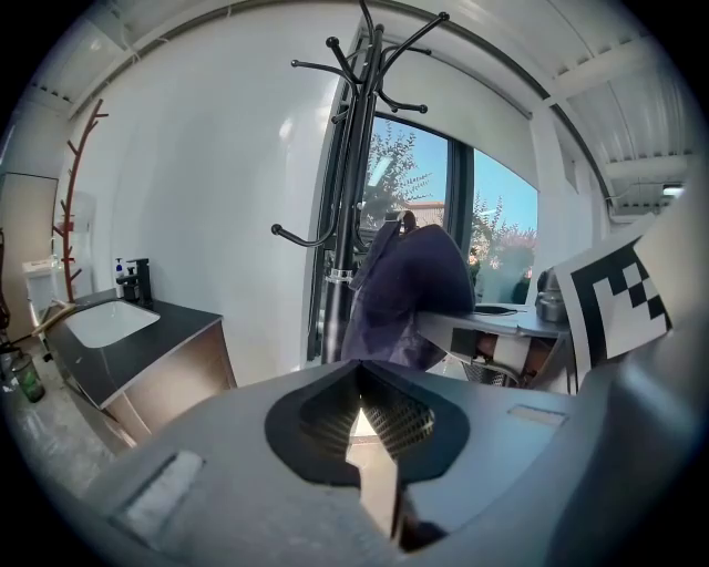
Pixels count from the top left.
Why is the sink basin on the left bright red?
The sink basin isn't red; it's white, set in a dark countertop.
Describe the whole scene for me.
This is a wide, round view of a bright room with white walls, seen from behind a grey gripper with black fingertips. A black coat stand with a dark blue item hanging from it stands in front of a window, and a sink with a dark countertop is on the left. Trees and blue sky can be seen outside.
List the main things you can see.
Coat stand, dark blue hanging item, sink, faucet, window, table, black-and-white marker, gripper.
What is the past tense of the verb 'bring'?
The past tense of 'bring' is 'brought'.
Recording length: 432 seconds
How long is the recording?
The recording is 432 seconds long.
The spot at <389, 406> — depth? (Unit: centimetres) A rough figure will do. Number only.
8
